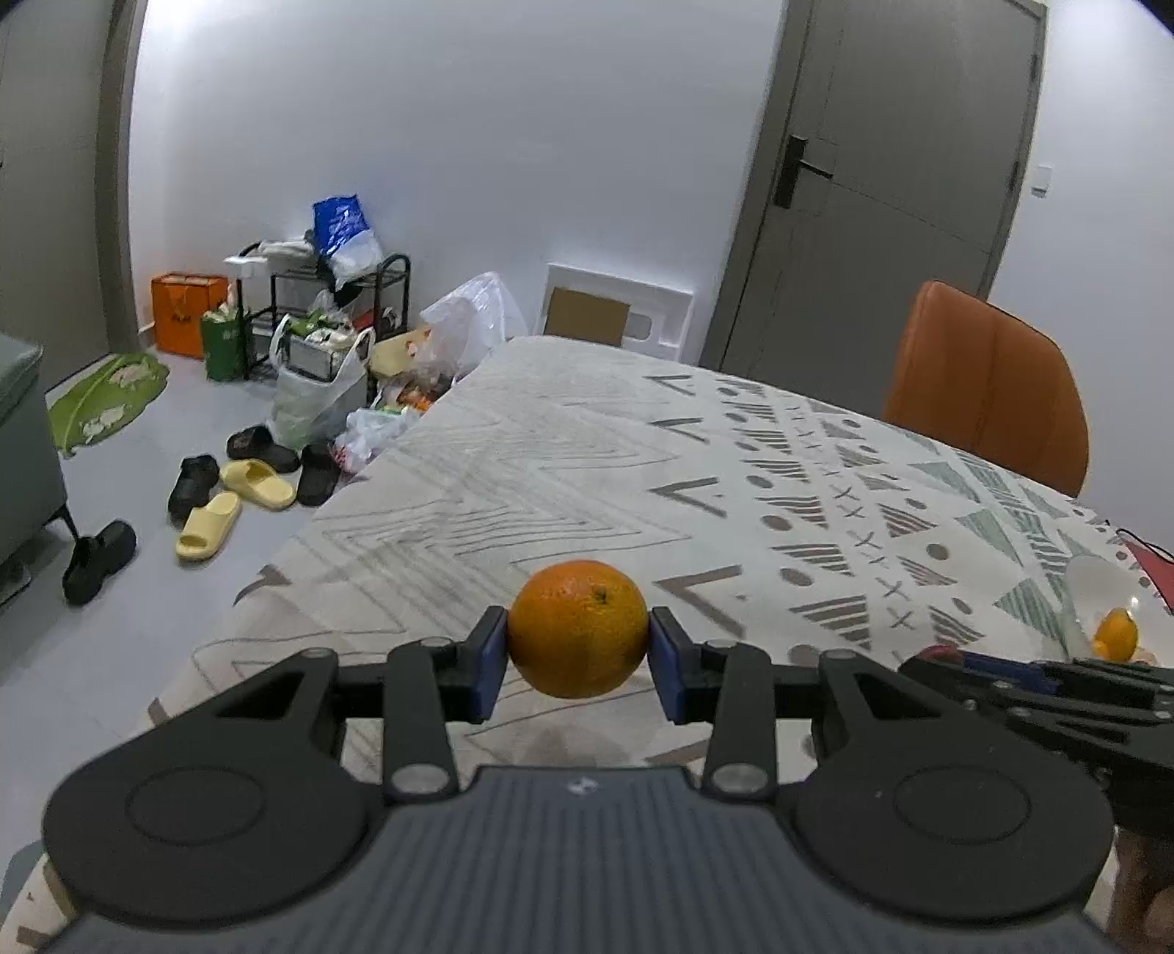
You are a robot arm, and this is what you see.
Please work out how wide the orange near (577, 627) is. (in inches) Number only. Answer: 1.4
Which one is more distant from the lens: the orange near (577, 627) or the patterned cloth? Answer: patterned cloth
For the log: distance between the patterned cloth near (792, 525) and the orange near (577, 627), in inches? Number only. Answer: 8.4
